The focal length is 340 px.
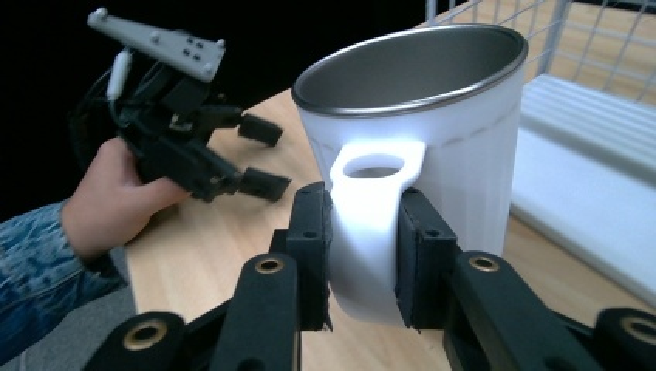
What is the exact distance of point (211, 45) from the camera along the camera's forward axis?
0.257m

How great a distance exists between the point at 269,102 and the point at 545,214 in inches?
12.01

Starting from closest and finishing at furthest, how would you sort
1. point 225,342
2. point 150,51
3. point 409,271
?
1. point 225,342
2. point 409,271
3. point 150,51

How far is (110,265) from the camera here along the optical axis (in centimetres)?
32.0

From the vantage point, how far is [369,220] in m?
0.082

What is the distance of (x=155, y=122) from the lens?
240 millimetres

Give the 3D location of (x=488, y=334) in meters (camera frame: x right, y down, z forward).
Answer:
(0.027, 0.025, 0.056)

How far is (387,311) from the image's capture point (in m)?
0.090

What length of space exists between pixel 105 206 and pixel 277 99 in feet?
0.719

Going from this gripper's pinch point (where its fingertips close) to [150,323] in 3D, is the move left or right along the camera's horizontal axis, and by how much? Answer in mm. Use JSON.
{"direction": "left", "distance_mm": 39}

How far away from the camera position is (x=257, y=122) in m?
0.326

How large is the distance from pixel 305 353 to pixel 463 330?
154 mm

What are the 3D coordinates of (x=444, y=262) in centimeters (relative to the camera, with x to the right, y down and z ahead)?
(2.6, 1.6, 7.2)

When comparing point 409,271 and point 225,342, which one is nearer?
point 225,342

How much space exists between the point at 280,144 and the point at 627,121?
0.294 m

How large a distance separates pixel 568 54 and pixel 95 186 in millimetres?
461

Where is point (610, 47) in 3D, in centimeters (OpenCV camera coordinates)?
(29.5, -14.5, 34.7)

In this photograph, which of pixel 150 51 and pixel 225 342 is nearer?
pixel 225 342

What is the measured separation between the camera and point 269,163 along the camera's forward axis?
328 mm

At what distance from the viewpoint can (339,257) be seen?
0.283ft

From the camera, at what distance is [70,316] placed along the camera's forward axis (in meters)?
1.039

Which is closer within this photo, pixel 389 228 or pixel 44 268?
pixel 389 228

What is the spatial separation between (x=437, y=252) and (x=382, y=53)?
12.2cm

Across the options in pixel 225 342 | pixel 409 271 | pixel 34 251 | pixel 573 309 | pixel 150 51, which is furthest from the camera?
pixel 34 251

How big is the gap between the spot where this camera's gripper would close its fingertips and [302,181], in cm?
19.3

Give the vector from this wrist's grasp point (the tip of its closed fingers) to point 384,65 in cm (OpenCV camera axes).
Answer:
(1.9, -6.7, 5.0)

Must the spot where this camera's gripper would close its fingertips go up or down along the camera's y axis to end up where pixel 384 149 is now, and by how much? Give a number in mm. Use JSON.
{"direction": "up", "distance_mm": 19}
